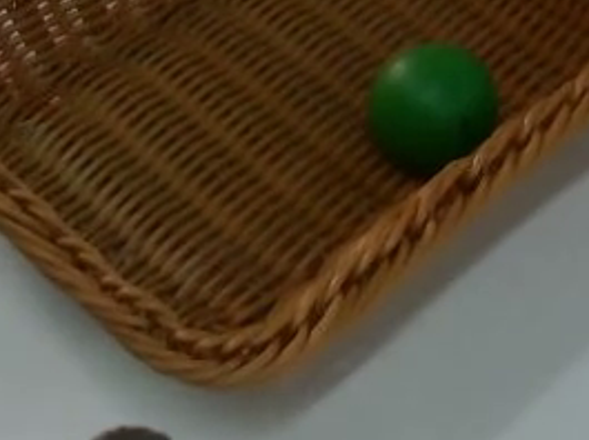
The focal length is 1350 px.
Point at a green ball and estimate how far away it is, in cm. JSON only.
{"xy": [436, 96], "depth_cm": 46.3}
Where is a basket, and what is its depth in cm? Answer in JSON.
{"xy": [138, 76], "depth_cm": 52.7}
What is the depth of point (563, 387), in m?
0.440
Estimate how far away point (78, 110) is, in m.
0.517
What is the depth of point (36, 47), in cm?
51.7
